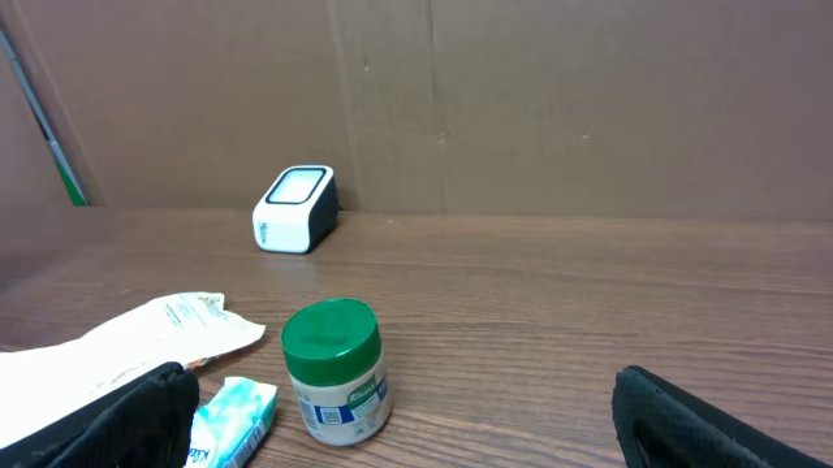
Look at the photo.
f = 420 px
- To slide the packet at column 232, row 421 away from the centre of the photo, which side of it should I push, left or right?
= right
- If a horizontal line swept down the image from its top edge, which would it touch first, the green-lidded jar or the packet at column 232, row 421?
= the green-lidded jar
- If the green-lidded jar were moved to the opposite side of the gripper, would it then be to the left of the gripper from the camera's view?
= no
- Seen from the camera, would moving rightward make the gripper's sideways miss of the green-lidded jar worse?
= yes
